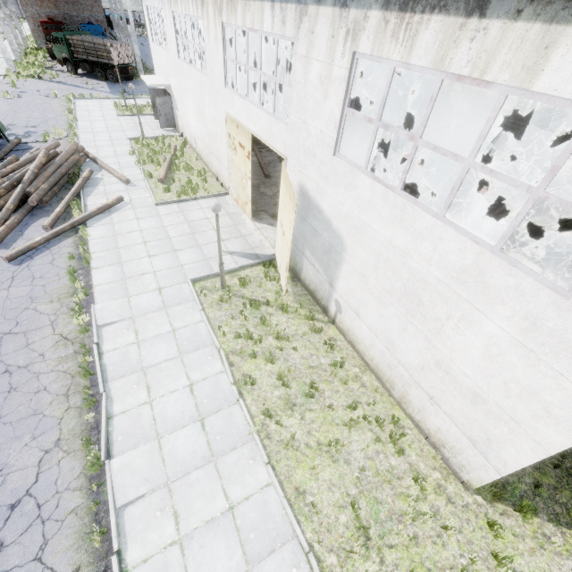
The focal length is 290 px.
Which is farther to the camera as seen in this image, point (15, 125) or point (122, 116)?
point (122, 116)

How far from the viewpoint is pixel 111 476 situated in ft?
19.7

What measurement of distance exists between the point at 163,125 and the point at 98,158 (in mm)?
6945

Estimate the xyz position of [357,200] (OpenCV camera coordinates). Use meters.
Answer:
(1.74, -2.09, 7.02)

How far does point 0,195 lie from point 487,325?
58.7ft

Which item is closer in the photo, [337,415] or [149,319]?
[337,415]

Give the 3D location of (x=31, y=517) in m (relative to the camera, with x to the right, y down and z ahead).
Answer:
(-4.91, 4.46, 5.52)

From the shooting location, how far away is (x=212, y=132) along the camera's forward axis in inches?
602

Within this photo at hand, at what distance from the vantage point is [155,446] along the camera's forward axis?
6.55 metres

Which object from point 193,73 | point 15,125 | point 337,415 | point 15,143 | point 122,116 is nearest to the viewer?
point 337,415

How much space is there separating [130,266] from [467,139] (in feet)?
72.2

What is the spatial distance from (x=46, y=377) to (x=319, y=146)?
948 centimetres

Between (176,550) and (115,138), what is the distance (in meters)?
23.7

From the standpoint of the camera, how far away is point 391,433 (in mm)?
7000

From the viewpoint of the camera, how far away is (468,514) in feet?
20.2

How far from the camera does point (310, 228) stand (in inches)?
364

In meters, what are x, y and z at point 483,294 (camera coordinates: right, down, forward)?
(3.40, 0.15, 4.91)

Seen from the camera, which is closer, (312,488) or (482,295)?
(482,295)

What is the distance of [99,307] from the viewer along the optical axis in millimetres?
9219

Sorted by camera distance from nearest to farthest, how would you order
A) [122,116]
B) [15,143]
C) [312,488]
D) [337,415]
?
[312,488], [337,415], [15,143], [122,116]

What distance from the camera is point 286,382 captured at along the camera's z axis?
800 centimetres

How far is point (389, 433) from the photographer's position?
725 centimetres

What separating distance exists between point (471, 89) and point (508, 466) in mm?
21961
